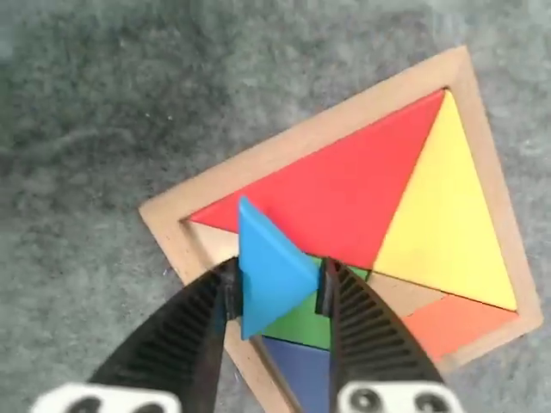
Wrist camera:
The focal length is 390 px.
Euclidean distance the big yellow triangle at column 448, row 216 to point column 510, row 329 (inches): 2.4
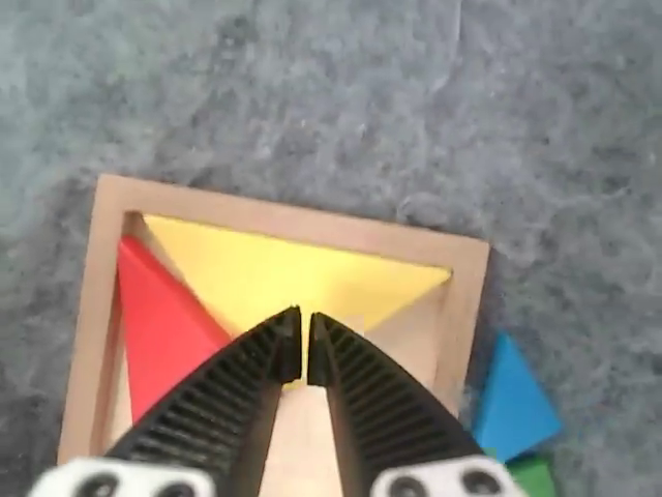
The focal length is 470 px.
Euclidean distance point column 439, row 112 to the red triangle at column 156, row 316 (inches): 4.3
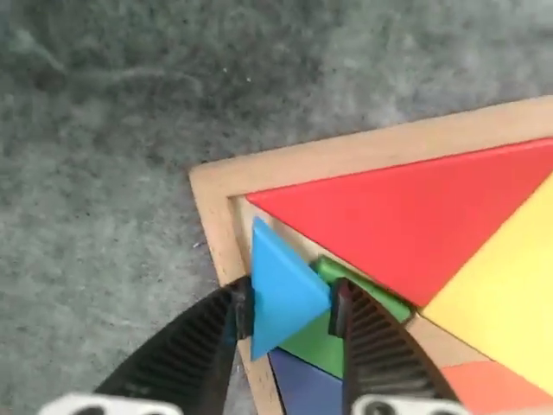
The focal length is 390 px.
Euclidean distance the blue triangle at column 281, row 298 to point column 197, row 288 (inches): 1.4
